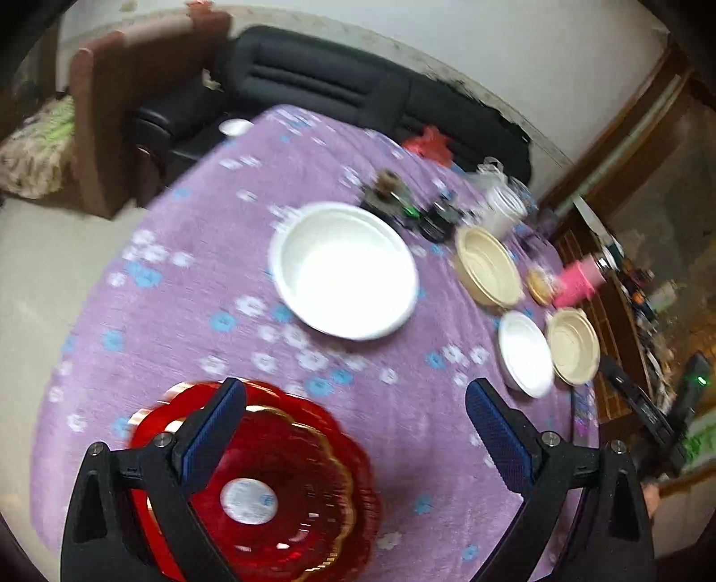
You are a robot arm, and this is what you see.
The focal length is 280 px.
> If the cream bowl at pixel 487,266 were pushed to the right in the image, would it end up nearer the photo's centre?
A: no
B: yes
A
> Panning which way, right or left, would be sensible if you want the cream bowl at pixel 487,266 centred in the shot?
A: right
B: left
A
